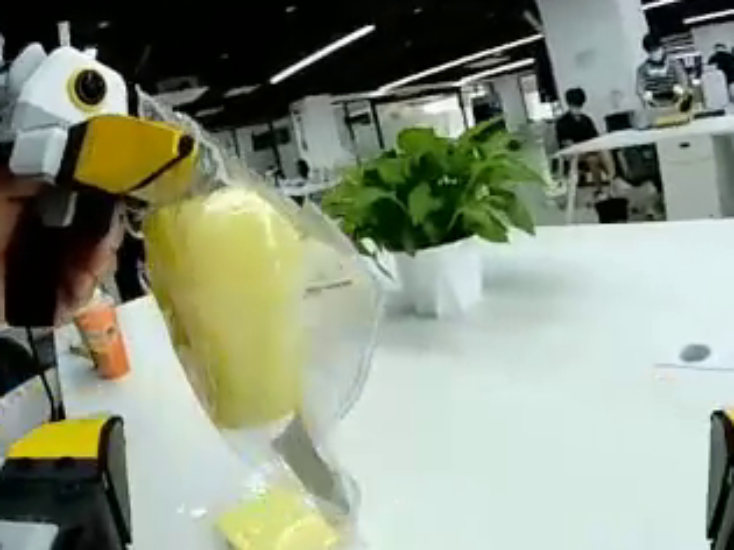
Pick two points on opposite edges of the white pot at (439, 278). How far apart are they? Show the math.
Real size ≈ 14.1 cm
Edge pixels: (402, 291), (481, 273)
Size in pixels = √((481 - 402)² + (291 - 273)²) = 81 px
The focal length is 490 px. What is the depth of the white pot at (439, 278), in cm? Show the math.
Depth = focal length × real size / size in pixels = 490 × 14.1 / 81 = 85.3 cm
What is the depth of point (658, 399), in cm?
43.5
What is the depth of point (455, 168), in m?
0.773
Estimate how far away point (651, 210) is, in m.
3.622
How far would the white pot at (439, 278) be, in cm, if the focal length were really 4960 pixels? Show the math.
Depth = focal length × real size / size in pixels = 4960 × 14.1 / 81 = 863.4 cm
